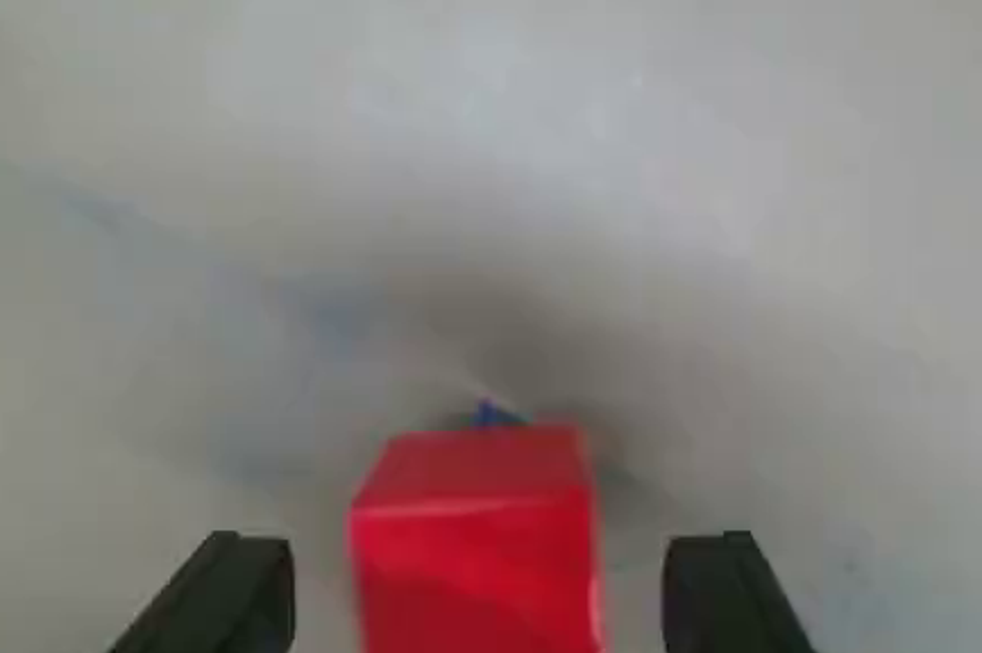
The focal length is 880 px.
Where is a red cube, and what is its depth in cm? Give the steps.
Location: (475, 556)
Endpoints: (360, 584), (595, 568)
Size in the image = √((595 - 360)² + (584 - 568)²) = 236 px
Physical size ≈ 4.7 cm
Distance from the camera = focal length · physical size / size in the image = 880 · 4.7 / 236 = 17.5 cm
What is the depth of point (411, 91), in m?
0.267
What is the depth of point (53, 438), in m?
0.278
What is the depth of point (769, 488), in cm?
27.9
